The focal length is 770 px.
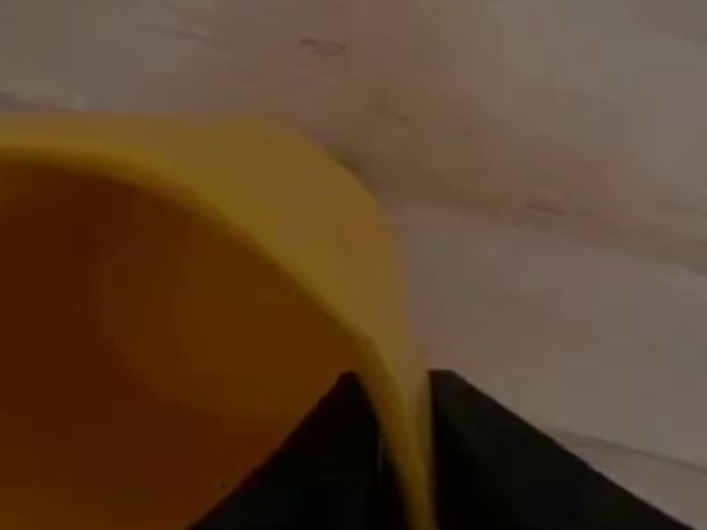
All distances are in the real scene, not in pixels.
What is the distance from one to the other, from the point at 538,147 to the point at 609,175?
0.02m

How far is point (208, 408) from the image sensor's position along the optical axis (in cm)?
16.5

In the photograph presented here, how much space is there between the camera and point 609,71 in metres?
0.16

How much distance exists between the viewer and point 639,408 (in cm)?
17.8

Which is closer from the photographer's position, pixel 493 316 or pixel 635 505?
pixel 635 505

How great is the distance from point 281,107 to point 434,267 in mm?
49

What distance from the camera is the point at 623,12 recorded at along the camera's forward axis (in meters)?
0.15

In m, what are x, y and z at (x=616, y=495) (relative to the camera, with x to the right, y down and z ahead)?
(0.024, 0.021, 0.069)

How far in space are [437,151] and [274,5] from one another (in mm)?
46

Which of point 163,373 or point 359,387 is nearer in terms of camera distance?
point 359,387

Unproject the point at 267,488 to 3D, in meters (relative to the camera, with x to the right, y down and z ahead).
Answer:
(-0.008, 0.021, 0.070)

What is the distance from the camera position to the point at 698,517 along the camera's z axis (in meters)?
0.18

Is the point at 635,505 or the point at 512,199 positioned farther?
the point at 512,199

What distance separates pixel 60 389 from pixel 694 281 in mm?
136

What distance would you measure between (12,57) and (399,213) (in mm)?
90

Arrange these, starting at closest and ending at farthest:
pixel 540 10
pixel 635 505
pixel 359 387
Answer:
pixel 635 505
pixel 359 387
pixel 540 10

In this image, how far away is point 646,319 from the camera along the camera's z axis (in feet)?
0.56

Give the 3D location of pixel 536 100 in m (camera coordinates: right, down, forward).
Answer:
(0.038, -0.034, 0.161)

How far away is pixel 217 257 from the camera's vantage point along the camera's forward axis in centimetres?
15.8

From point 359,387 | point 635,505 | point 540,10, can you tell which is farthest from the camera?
point 540,10

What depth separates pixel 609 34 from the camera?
0.513 ft

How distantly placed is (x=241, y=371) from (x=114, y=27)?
7.8cm

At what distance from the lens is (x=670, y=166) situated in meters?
0.16
